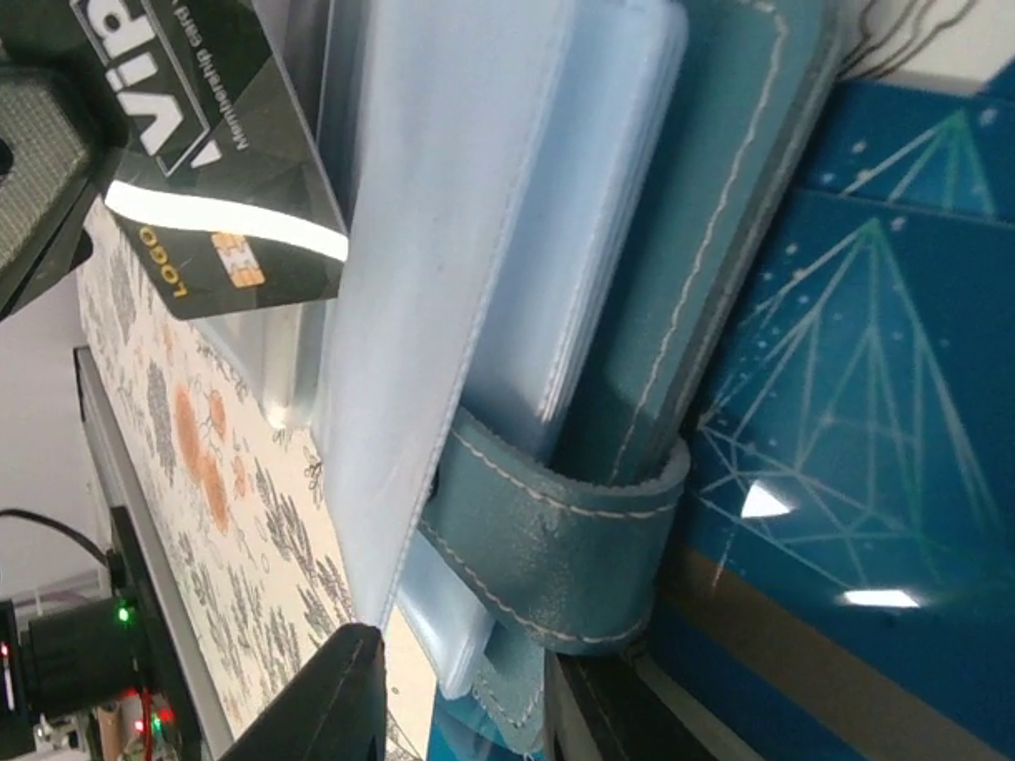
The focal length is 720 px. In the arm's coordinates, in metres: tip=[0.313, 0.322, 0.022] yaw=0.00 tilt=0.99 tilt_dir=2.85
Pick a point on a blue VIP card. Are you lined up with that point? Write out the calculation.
Blue VIP card: at (979, 157)
Spot straight below the gripper: (488, 655)
Offset right in the image ≈ 0.048 m
Offset up in the image ≈ 0.059 m
Image right, in the arm's axes = (cos(yaw), sin(yaw)) = (cos(0.00), sin(0.00)) = (1.000, 0.000)
Image up, in the arm's axes = (-sin(yaw), cos(yaw)) = (0.000, 1.000)
Move = offset right × image right + offset up × image up = 0.048 × (1.000, 0.000) + 0.059 × (0.000, 1.000) = (0.048, 0.059) m
New position = tip + move = (0.313, 0.322) + (0.048, 0.059) = (0.361, 0.381) m
Length of the move = √(0.048² + 0.059²) = 0.076 m
Lined up (within 0.02 m)? 0.076 ≥ 0.02, so no
